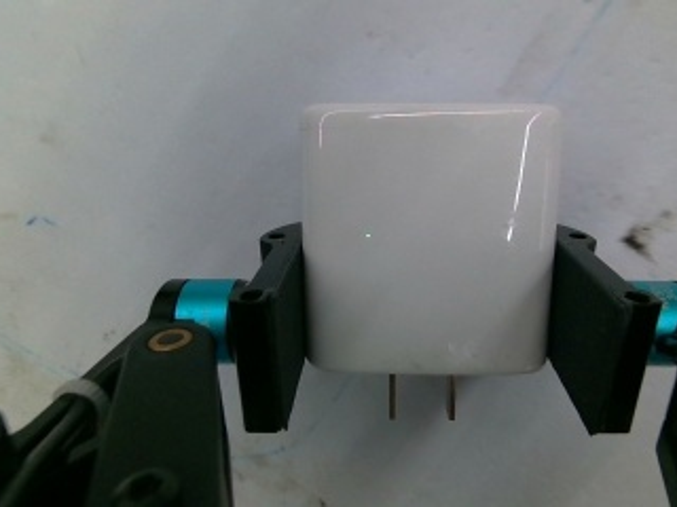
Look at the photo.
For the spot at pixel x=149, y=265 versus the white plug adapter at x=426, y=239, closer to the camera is the white plug adapter at x=426, y=239.
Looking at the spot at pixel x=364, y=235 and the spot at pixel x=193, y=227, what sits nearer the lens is the spot at pixel x=364, y=235.
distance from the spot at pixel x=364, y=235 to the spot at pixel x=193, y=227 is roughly 2.5 inches
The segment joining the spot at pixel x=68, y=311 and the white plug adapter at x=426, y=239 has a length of 4.2 inches.
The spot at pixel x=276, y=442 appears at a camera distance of 5.2 inches.
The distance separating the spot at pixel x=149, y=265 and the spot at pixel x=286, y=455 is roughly 2.6 inches.
